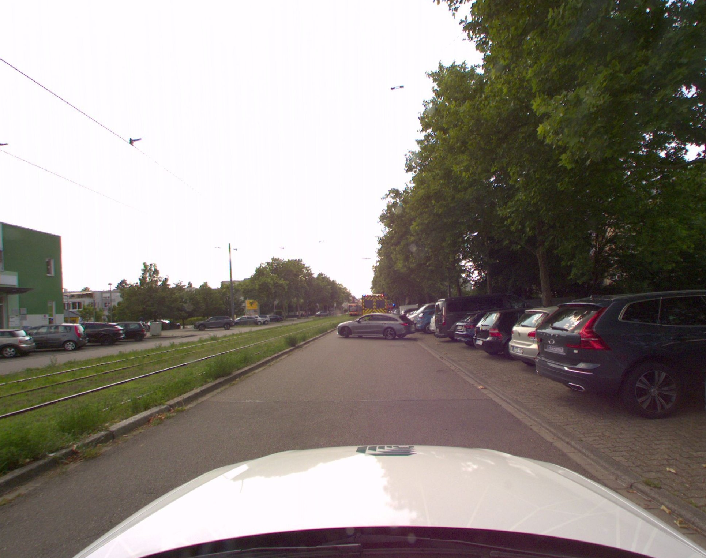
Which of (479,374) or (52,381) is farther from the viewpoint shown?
(52,381)

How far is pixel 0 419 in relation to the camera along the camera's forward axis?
18.8 ft

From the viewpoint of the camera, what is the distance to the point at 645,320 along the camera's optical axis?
179 inches

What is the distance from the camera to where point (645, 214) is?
1690cm

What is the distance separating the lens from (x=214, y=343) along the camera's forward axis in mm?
19103

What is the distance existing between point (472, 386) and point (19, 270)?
38.9m

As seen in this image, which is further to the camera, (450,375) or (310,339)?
(310,339)

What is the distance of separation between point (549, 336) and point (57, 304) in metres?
42.3

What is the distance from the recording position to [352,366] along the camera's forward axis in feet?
31.8

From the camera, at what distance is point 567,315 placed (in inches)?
226

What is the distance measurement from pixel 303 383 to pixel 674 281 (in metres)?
32.9

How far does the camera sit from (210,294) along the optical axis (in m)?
56.9

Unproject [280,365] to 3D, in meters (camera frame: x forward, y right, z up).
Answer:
(10.20, -2.05, -2.47)

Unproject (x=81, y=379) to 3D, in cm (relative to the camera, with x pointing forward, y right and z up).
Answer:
(920, -671, -249)

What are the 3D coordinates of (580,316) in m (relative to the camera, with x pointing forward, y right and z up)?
(4.70, 3.19, -0.51)

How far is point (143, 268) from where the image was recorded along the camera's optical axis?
44441 millimetres

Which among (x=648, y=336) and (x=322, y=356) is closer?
(x=648, y=336)

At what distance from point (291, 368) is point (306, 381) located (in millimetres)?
2011

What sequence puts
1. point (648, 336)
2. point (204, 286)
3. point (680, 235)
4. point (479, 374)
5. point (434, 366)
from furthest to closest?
1. point (204, 286)
2. point (680, 235)
3. point (434, 366)
4. point (479, 374)
5. point (648, 336)

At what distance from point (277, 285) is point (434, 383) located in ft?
184

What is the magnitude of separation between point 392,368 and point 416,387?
2.50 metres

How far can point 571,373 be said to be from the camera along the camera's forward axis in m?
4.72

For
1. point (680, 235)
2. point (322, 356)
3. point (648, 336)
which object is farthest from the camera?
point (680, 235)
